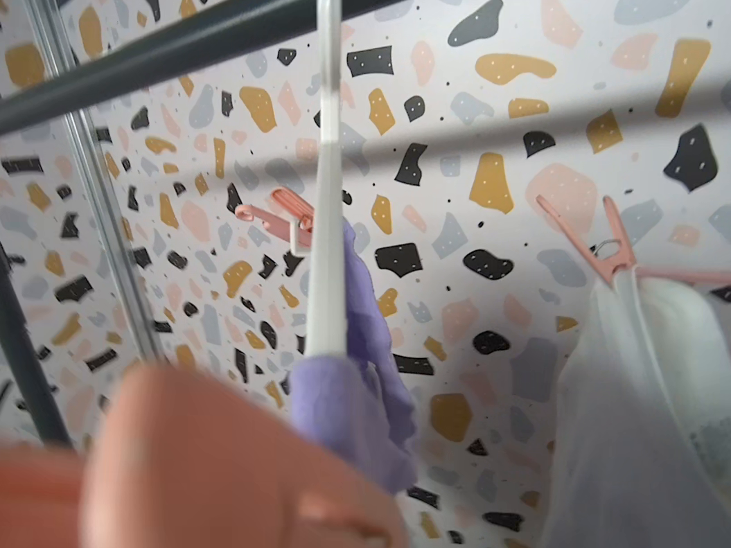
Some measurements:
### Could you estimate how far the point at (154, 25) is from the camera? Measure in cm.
61.0

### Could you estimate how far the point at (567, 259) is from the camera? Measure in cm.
43.6

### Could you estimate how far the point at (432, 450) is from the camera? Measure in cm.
58.6

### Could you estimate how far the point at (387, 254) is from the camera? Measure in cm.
53.4

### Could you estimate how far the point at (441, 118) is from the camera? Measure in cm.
46.0

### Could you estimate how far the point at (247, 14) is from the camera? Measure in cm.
17.0

